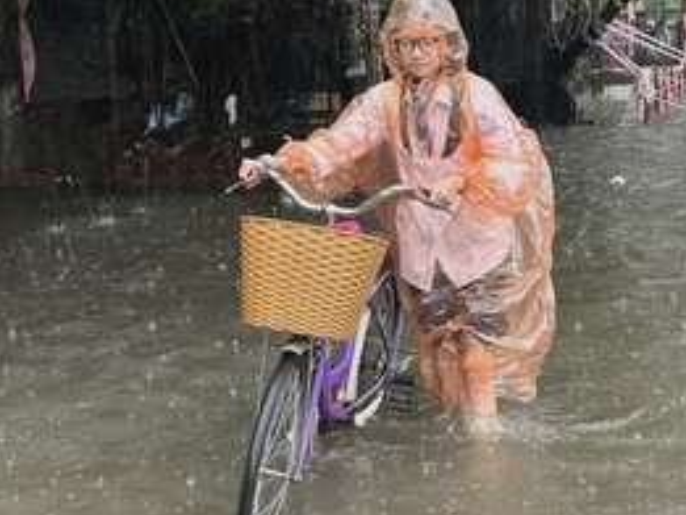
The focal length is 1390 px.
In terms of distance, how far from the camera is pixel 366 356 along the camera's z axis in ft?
17.4

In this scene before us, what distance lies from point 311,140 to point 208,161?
9.77 metres

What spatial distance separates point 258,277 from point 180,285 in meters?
4.50

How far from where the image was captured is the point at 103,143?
618 inches

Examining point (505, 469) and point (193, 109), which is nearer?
point (505, 469)

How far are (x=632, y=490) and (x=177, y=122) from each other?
1198 cm

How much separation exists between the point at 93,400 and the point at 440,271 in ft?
5.70

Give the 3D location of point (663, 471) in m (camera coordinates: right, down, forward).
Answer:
(1.09, 0.73, 4.87)

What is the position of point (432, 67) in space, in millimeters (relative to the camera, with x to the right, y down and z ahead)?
(318, -677, 4911)

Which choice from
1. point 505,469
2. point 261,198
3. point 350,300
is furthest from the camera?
point 261,198

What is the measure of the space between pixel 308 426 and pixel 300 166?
92 cm

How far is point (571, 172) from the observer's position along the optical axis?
1486 centimetres

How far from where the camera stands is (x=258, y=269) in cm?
409

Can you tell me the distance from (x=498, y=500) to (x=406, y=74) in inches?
59.3

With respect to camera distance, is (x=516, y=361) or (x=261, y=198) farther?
(x=261, y=198)

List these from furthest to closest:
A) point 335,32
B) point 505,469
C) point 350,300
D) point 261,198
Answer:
1. point 335,32
2. point 261,198
3. point 505,469
4. point 350,300

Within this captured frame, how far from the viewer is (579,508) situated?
4.52 metres

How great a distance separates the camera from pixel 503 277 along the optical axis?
517 cm

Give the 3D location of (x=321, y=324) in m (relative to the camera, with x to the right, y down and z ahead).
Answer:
(-0.06, 0.19, 4.11)

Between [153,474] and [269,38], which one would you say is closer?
[153,474]

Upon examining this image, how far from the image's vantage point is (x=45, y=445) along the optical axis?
17.5ft

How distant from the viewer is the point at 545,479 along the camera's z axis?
4.79 meters

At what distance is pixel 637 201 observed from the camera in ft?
39.6
